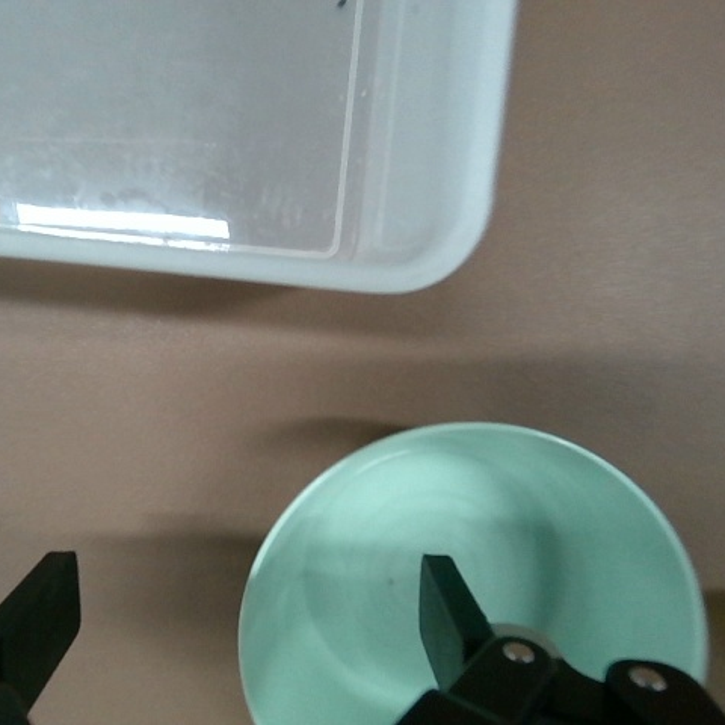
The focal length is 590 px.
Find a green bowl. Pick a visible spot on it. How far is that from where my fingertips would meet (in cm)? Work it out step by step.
Where the fingertips would meet: pixel (248, 590), depth ≈ 16.4 cm
Green bowl: pixel (561, 547), depth ≈ 18.8 cm
Forward = object depth − fingertip depth = 18.8 − 16.4 = 2.4 cm
Right of the fingertips ≈ 9.9 cm
Down from the fingertips ≈ -0.4 cm
Distance = √(forward² + right² + down²) = √(2.4² + 9.9² + (-0.4)²) = 10.2 cm
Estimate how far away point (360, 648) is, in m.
0.197
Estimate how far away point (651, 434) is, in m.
0.192
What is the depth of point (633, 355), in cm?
19.0
